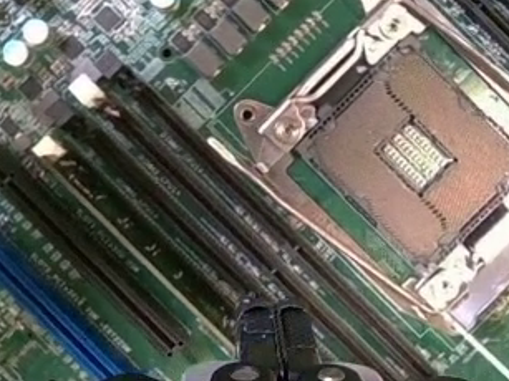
Query: Can I get the width of the empty processor socket, in centimeters?
Result: 5.7 centimeters
